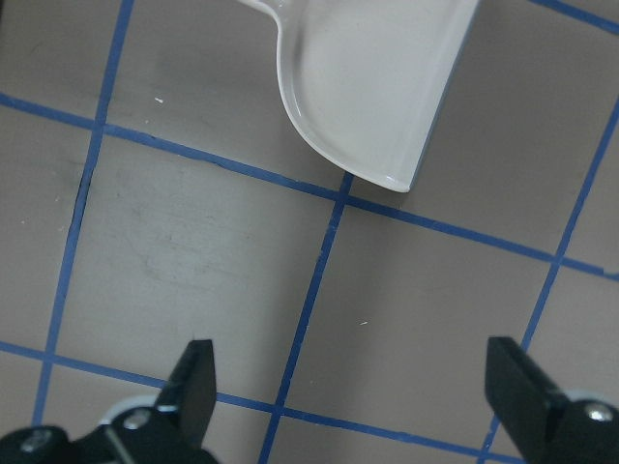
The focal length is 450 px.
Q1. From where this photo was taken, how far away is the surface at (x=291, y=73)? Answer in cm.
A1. 42.1 centimeters.

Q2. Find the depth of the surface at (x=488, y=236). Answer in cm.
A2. 46.5 centimeters.

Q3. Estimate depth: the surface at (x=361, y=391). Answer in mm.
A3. 486 millimeters.

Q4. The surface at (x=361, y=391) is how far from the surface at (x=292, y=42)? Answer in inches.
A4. 14.2 inches.

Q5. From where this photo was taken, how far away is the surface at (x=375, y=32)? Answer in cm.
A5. 42.0 centimeters.

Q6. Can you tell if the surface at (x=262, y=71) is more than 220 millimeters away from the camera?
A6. Yes.

